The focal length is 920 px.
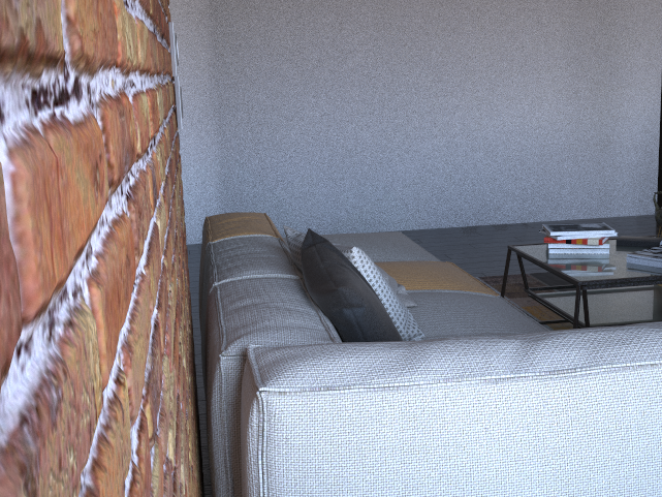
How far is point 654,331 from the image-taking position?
1.84m

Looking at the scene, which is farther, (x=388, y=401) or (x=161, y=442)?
(x=388, y=401)

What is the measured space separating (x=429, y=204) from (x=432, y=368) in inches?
210

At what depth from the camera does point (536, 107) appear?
698cm

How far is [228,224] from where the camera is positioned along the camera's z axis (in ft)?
11.5

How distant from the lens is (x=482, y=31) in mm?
6810

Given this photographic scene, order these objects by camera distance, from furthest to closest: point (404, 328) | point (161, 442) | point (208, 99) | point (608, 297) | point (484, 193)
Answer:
point (484, 193), point (208, 99), point (608, 297), point (404, 328), point (161, 442)

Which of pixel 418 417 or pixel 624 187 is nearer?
pixel 418 417

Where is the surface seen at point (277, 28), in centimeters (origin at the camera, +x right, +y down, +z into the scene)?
(-39, -157, 658)

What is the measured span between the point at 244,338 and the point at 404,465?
0.48 metres

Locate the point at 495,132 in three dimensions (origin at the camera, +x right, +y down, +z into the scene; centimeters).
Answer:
(123, -87, 696)

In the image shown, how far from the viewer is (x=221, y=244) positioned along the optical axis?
3.15 meters

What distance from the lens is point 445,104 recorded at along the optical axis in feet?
22.5

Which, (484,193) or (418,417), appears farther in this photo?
(484,193)

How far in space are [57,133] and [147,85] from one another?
2.39ft

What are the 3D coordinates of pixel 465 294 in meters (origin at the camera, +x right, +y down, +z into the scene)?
(0.48, 0.17, 3.29)

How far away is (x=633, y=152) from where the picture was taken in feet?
23.5

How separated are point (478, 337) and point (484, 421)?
218mm

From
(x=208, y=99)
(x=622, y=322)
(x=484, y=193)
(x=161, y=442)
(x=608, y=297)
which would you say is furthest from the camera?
(x=484, y=193)

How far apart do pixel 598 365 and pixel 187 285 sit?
1069mm

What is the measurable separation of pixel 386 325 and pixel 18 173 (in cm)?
208

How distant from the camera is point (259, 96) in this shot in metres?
6.65

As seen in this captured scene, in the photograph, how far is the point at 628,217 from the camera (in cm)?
718
